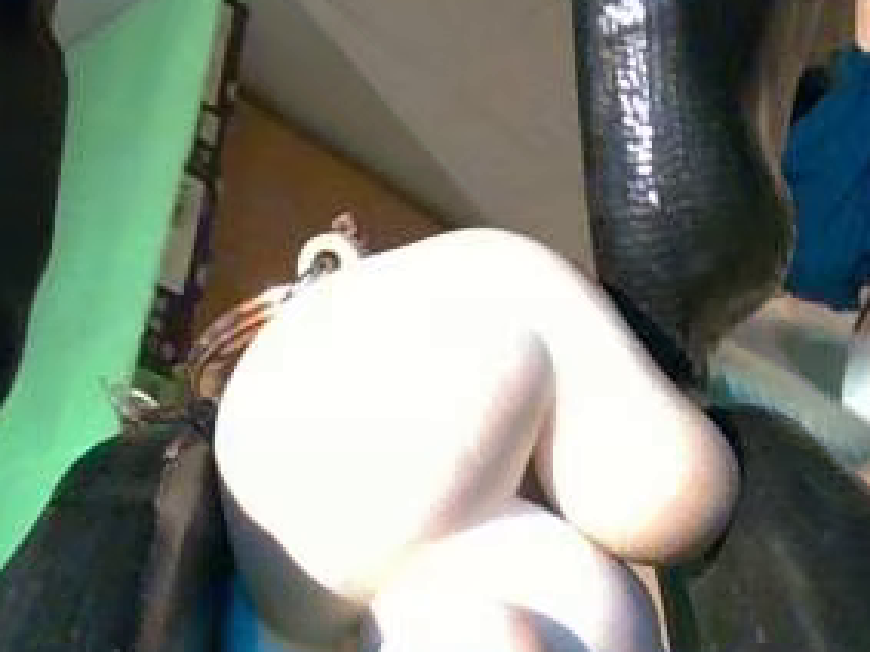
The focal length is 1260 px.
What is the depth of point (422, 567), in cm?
8.4
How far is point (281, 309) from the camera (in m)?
0.092
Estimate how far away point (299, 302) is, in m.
0.091
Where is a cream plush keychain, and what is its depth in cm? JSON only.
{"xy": [444, 370], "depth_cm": 8.3}
